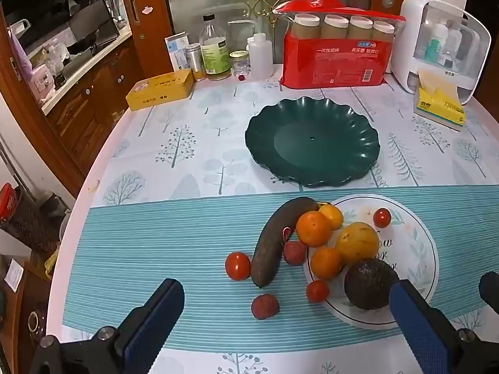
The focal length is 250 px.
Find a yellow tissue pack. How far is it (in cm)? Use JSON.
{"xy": [440, 103], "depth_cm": 46.2}
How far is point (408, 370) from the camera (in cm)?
22.9
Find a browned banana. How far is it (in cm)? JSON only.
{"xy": [275, 239], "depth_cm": 30.2}
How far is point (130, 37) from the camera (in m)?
1.39
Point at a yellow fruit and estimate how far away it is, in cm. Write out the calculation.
Location: (356, 242)
Endpoints: (334, 247), (378, 236)
Apparent span = sqrt((378 - 334)**2 + (247 - 236)**2) = 45 px
True span ~ 5.5 cm
Depth = focal length * true span / apparent span = 250 * 5.5 / 45 = 30.6 cm
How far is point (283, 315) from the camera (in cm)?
27.9
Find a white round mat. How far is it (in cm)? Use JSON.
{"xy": [413, 245], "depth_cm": 32.6}
